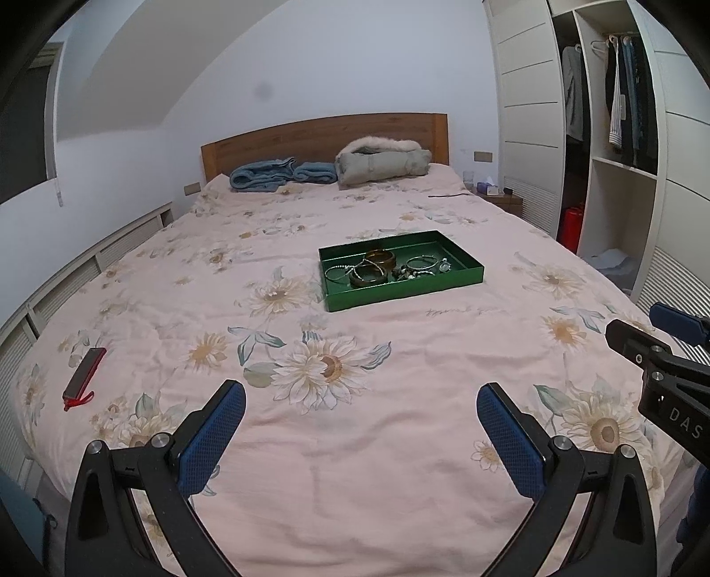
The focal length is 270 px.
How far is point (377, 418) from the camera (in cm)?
27.3
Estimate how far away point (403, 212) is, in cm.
93.8
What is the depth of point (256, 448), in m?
0.245
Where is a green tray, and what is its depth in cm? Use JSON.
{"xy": [470, 272], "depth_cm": 47.4}
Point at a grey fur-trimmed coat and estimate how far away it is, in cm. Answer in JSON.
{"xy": [382, 164], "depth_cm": 135.7}
